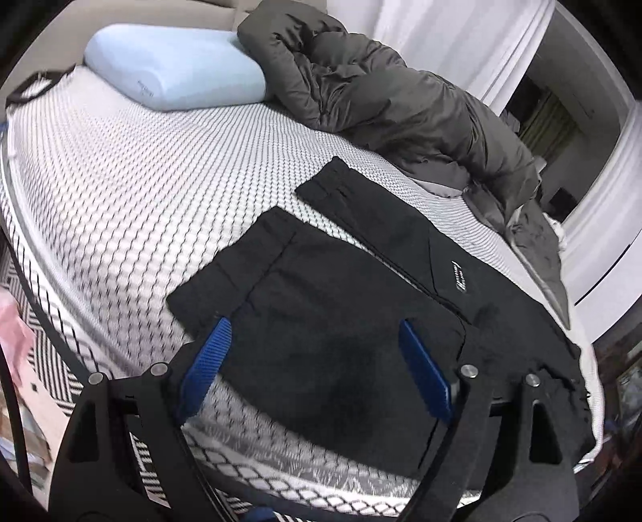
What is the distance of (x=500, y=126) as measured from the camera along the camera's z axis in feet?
1.987

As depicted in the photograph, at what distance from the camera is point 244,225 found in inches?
8.85

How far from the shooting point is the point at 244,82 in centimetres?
45.3

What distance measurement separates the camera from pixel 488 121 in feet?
1.995

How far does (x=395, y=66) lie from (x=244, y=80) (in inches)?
14.93

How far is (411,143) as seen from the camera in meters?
0.549

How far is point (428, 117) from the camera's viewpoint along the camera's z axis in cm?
50.8

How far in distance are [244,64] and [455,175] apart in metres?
0.641

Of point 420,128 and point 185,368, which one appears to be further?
point 420,128

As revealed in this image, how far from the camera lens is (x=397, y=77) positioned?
48.2 cm

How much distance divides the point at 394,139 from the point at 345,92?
0.542ft

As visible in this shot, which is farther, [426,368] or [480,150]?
[480,150]

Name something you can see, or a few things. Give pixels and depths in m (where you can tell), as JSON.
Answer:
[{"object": "dark grey quilt", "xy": [401, 105], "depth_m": 0.488}, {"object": "white patterned mattress", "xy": [120, 193]}, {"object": "light blue pillow", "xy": [177, 68], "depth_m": 0.305}]

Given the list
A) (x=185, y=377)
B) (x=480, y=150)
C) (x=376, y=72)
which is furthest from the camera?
(x=480, y=150)

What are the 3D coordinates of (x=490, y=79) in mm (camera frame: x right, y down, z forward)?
(1237, -1251, 1124)

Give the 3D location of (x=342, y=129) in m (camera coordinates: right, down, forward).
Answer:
(0.060, -0.301, 0.548)

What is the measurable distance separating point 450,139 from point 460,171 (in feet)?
0.415

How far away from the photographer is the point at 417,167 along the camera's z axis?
58.1cm
